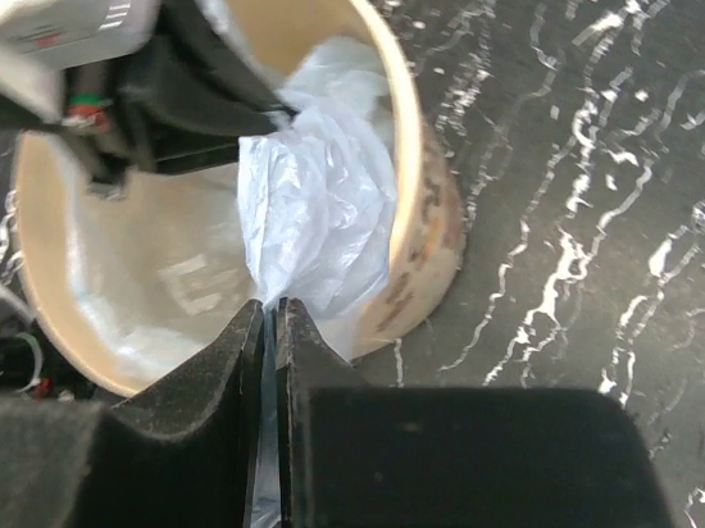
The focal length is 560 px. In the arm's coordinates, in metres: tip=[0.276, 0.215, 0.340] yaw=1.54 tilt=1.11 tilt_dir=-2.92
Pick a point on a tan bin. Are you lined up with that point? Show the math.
Tan bin: at (295, 5)
Spot straight below the gripper: (472, 330)
Gap right in the image ≈ -0.045 m
Gap up in the image ≈ 0.169 m
Image right, in the arm's axes = (cos(yaw), sin(yaw)) = (cos(1.54), sin(1.54)) = (0.031, 1.000)
Image up, in the arm's axes = (-sin(yaw), cos(yaw)) = (-1.000, 0.031)
Move = gap right × image right + gap up × image up = -0.045 × (0.031, 1.000) + 0.169 × (-1.000, 0.031) = (-0.170, -0.040) m
Target = tip + move = (0.276, 0.215) + (-0.170, -0.040) = (0.106, 0.175) m
Length of the move = √((-0.170)² + (-0.040)²) = 0.175 m
Lined up (within 0.02 m)? 0.175 ≥ 0.02, so no
